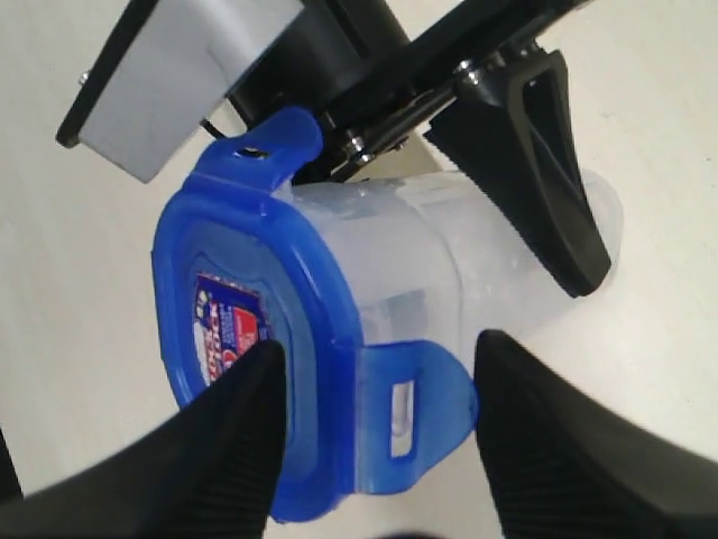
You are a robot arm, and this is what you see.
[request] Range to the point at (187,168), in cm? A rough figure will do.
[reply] approx. 35 cm
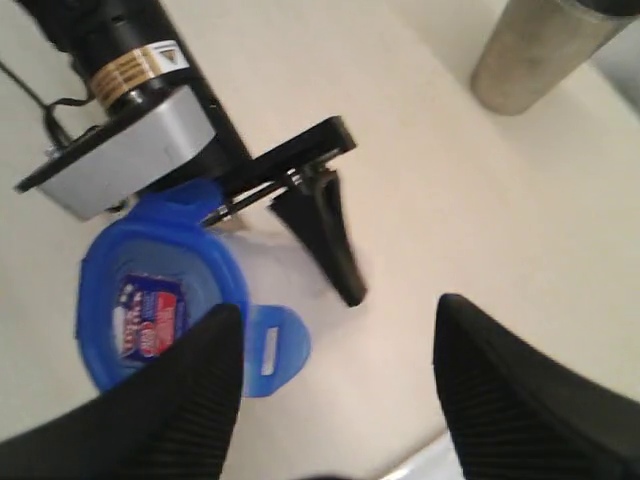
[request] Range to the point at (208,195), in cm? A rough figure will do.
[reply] approx. 25 cm
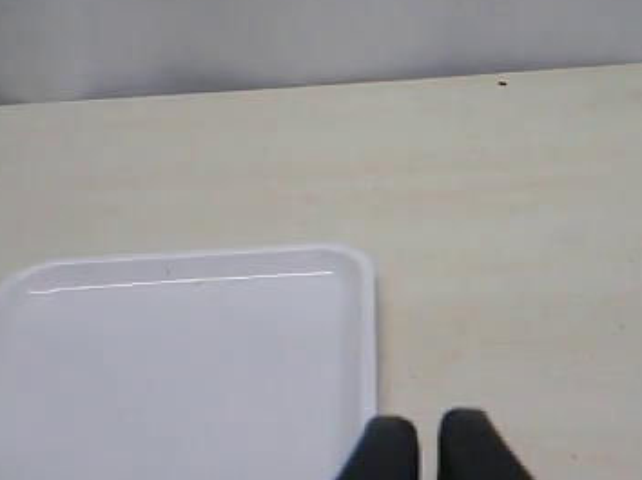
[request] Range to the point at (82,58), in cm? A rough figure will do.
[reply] approx. 71 cm
